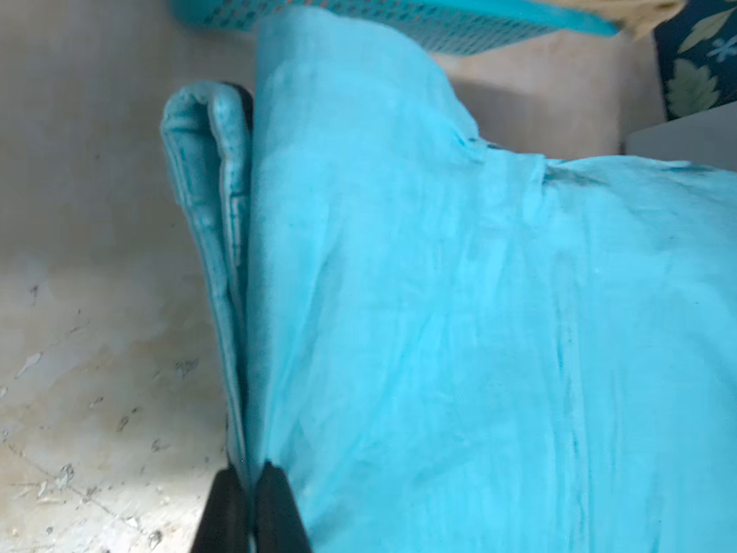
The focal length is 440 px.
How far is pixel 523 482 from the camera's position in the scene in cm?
18.7

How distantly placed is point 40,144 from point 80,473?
0.525 feet

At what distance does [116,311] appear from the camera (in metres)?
0.212

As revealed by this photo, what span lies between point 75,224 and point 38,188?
2.4 centimetres

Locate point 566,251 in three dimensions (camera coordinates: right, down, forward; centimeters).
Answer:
(8.7, -1.2, 22.9)

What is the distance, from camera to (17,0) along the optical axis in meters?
0.185

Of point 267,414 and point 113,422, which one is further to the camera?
point 113,422

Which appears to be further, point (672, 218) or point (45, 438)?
point (672, 218)

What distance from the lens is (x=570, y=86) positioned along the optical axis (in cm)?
52.5

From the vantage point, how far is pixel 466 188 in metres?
0.189

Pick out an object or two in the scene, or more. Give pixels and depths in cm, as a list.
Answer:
- cloth (497, 323): 19.4 cm

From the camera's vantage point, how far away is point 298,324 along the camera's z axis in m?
0.104

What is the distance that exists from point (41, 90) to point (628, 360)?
31.8cm

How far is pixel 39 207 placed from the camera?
0.189 metres

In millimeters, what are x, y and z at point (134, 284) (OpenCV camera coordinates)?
(-129, 5, 219)

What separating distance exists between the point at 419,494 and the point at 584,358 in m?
0.113

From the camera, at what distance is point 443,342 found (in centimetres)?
17.0

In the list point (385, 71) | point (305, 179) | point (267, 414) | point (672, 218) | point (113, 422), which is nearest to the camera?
point (267, 414)
